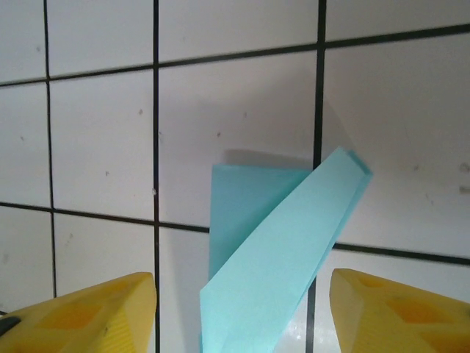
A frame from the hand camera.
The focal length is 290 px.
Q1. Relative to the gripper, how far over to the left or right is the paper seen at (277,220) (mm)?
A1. right 21 mm

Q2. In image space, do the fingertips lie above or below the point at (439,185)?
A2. below

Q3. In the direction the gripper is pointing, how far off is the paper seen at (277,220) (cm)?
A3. 6.1 cm

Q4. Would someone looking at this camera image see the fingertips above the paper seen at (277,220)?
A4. no

